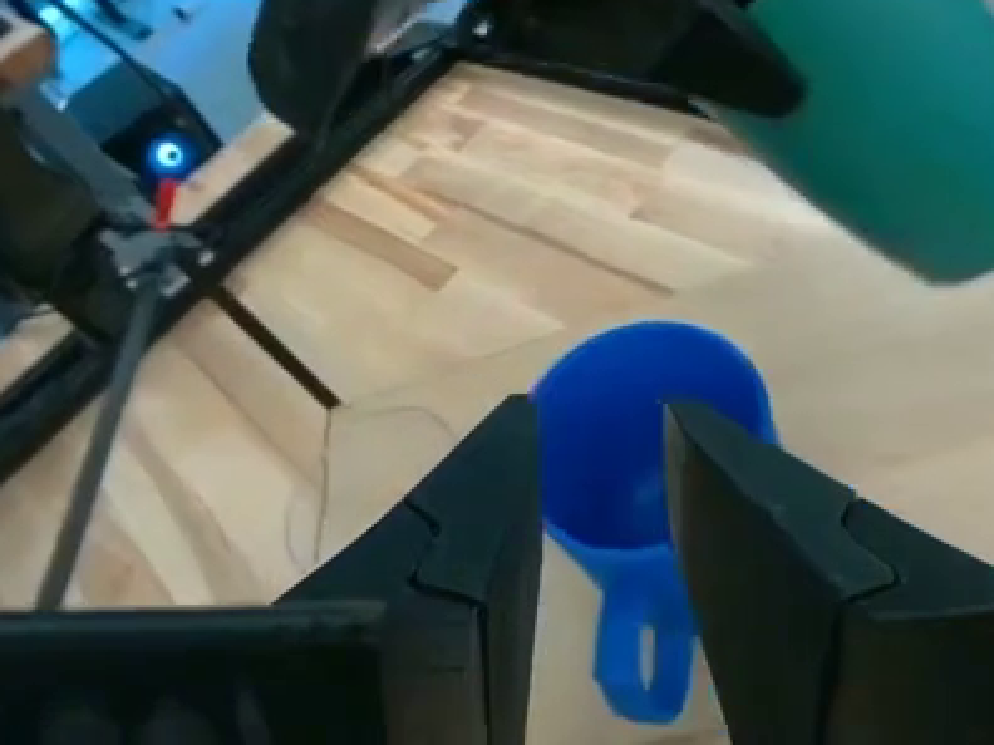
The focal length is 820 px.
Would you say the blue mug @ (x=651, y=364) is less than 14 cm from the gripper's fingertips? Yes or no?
No
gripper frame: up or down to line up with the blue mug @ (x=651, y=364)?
Down
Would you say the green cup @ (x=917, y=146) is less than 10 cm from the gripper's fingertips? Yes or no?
No
